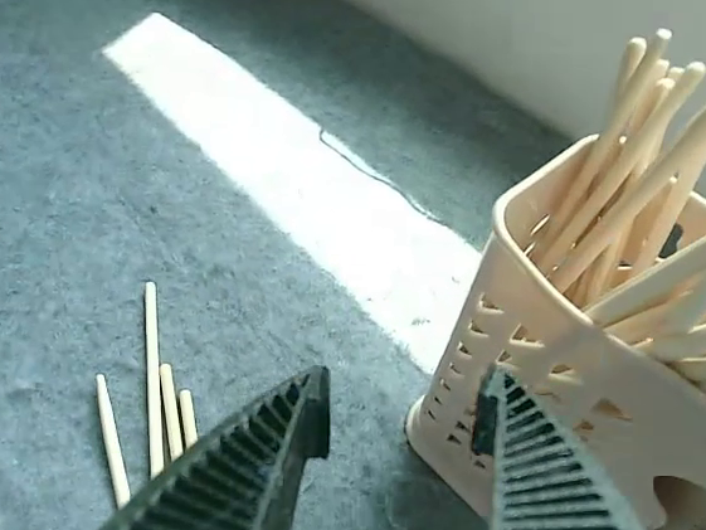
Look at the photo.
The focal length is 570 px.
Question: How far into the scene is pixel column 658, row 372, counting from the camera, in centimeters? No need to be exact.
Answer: It's 14 centimeters away.

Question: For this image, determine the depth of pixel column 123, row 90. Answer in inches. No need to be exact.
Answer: Approximately 17 inches.

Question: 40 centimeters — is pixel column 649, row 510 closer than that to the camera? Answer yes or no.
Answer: yes

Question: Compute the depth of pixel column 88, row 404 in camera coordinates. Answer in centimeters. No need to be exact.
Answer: The depth is 27 centimeters.

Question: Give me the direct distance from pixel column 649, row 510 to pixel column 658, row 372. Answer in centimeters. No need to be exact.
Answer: Straight line: 6 centimeters.

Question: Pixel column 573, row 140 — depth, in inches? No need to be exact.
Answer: It's about 18 inches away.

